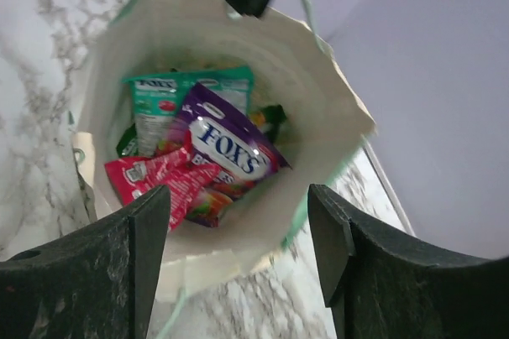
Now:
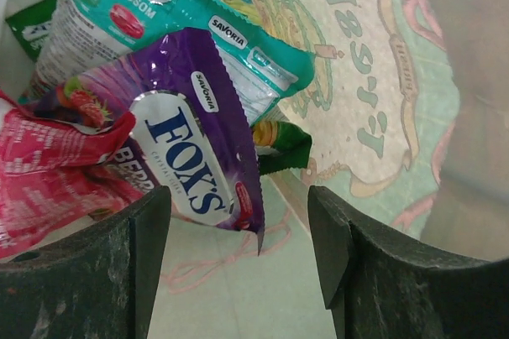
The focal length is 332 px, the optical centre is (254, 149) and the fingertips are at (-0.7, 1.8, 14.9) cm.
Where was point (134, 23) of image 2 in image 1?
[170, 104]
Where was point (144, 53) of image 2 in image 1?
[180, 111]
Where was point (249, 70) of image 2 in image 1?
[226, 90]
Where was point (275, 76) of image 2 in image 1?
[238, 86]
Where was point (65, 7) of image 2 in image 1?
[140, 118]
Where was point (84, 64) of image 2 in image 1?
[159, 137]
